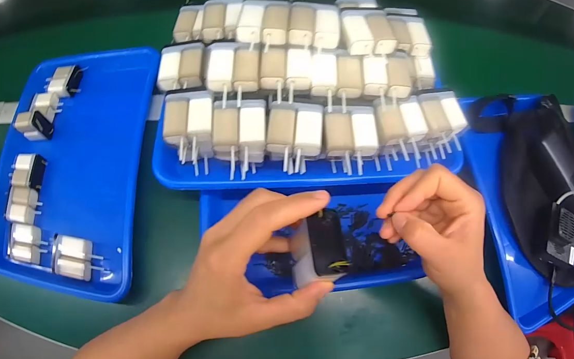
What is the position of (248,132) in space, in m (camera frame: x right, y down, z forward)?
(-0.033, -0.039, 0.269)

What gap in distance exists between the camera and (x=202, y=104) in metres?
0.276

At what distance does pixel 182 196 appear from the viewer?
34.5cm

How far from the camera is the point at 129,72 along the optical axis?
0.384 m

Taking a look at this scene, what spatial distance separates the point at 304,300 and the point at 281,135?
0.447ft

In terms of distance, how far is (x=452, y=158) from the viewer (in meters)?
0.314

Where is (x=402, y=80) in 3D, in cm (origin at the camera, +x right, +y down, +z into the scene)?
(10.4, -8.8, 26.4)

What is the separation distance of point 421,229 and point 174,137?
219mm

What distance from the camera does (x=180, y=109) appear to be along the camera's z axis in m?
0.273

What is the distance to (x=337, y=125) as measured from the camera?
0.907 feet

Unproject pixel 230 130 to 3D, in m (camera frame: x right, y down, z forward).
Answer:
(-0.049, -0.041, 0.269)

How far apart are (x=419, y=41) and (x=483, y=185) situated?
19.4cm

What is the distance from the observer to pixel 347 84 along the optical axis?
10.61 inches

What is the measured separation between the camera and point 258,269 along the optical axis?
32.5 cm

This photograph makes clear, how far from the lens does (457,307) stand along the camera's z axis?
23.8 cm
